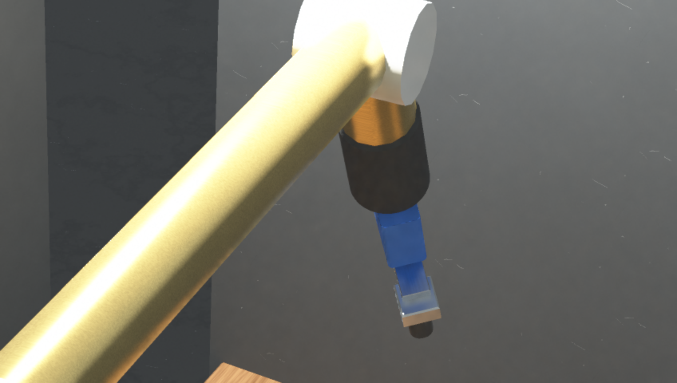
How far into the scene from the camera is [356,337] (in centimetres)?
172.9

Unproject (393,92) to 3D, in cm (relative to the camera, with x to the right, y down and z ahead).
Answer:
(3.0, -5.3, 126.4)

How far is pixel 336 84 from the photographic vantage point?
120.1 cm

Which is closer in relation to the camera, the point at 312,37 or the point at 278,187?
the point at 278,187

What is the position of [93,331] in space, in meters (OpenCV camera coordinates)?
(-0.101, 0.058, 0.971)

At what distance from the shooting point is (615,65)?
1.514 meters

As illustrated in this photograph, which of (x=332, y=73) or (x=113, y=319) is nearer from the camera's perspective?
(x=113, y=319)

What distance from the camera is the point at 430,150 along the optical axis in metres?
1.615

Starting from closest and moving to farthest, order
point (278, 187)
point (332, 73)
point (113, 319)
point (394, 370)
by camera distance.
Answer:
point (113, 319), point (278, 187), point (332, 73), point (394, 370)

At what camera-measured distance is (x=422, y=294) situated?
142.2 centimetres

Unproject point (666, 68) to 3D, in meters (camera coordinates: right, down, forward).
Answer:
(0.208, -0.078, 1.498)

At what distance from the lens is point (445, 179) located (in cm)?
162.2

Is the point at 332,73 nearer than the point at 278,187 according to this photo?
No

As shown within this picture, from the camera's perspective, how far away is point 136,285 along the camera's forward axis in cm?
100.7

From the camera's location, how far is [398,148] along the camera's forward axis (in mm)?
1338

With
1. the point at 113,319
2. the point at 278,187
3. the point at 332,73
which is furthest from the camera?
the point at 332,73

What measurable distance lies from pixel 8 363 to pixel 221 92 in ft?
2.458

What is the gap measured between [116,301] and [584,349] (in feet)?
2.301

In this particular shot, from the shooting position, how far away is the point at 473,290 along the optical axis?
5.439 feet

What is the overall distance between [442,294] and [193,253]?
0.642 meters

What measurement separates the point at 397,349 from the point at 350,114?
0.522 meters

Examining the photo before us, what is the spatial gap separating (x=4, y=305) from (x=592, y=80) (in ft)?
1.755

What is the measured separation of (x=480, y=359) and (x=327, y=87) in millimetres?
533
